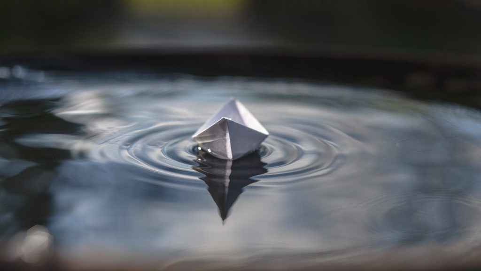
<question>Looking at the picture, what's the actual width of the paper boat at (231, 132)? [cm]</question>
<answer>5.0 cm</answer>
